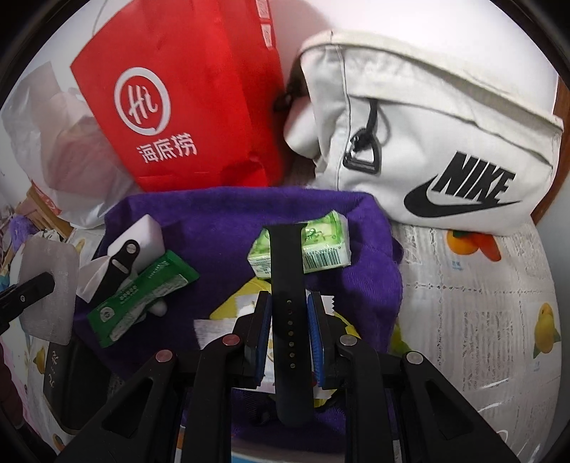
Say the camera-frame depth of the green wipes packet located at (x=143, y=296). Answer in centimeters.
Approx. 16.7 cm.
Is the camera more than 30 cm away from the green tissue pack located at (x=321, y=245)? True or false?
False.
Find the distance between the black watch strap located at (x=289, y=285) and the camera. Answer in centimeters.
Approx. 13.0 cm.
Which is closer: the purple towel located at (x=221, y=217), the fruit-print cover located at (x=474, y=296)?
The fruit-print cover.
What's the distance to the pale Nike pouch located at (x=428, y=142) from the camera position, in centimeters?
Approx. 13.4 cm.
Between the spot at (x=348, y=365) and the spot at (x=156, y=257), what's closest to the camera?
The spot at (x=348, y=365).
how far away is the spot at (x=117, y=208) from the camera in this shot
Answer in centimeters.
Approx. 24.5 cm.
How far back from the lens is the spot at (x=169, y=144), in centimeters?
Approx. 19.7 cm.
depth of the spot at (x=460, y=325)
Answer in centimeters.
Approx. 14.3 cm.
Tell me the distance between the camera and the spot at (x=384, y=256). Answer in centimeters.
Approx. 15.3 cm.
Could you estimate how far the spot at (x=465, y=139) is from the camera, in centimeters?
Approx. 11.9 cm.
